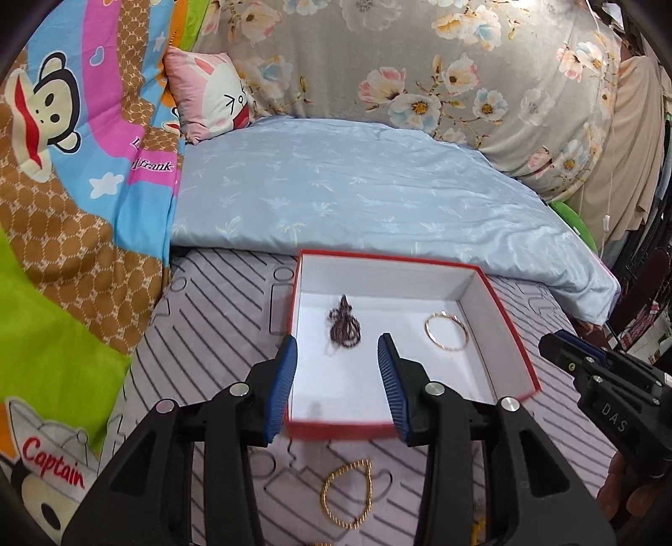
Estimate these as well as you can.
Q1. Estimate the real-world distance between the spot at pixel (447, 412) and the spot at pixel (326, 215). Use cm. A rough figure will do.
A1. 35 centimeters

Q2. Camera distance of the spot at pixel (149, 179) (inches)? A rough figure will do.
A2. 14 inches

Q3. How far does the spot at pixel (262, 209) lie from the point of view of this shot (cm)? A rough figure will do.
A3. 38 centimeters

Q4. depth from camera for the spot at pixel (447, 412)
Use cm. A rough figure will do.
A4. 6 centimeters

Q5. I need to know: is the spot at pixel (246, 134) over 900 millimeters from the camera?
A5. No

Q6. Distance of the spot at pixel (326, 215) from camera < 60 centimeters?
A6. Yes

